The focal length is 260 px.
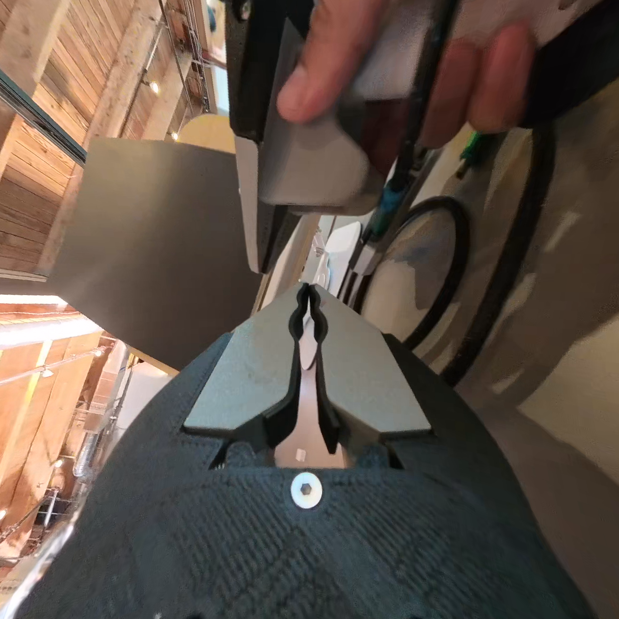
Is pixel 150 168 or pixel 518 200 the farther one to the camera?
pixel 150 168

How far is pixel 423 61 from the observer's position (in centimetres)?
8.6

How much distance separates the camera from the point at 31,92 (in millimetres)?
2276

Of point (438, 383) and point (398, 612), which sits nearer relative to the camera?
point (398, 612)

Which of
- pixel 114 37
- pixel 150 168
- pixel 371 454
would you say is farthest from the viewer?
pixel 114 37

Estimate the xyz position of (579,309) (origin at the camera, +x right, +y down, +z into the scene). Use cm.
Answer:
(9.9, 0.0, 9.6)

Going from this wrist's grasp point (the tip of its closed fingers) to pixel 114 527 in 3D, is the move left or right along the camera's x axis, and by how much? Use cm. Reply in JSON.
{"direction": "left", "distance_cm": 3.6}

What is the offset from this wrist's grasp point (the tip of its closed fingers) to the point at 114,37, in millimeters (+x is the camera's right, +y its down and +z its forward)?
(-2501, -3476, 3181)

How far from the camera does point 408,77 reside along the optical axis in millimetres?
92

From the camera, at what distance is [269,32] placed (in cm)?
9.0

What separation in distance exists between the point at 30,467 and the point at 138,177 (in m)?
6.443

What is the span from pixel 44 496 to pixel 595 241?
6979mm

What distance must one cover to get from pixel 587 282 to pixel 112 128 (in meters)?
4.966

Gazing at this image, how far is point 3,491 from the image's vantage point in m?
3.889

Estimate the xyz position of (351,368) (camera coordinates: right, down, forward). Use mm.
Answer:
(13, 19, 81)

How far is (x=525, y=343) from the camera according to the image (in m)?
0.110

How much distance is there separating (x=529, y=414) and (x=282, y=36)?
0.168 meters

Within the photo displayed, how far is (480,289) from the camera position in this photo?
0.138 meters

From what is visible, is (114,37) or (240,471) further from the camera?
(114,37)

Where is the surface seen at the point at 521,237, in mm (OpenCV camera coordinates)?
(99, -33, 121)

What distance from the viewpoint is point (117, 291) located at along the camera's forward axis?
38.5cm

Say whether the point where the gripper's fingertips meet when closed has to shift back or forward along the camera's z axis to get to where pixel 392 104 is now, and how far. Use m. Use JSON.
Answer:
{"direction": "back", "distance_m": 0.032}

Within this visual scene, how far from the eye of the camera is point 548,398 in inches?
3.77

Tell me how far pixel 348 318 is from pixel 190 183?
0.345 m

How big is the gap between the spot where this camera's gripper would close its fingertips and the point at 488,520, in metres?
0.122

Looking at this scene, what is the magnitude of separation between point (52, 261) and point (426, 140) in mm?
4673

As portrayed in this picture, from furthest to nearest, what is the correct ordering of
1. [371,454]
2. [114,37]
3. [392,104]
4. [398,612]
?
1. [114,37]
2. [392,104]
3. [371,454]
4. [398,612]
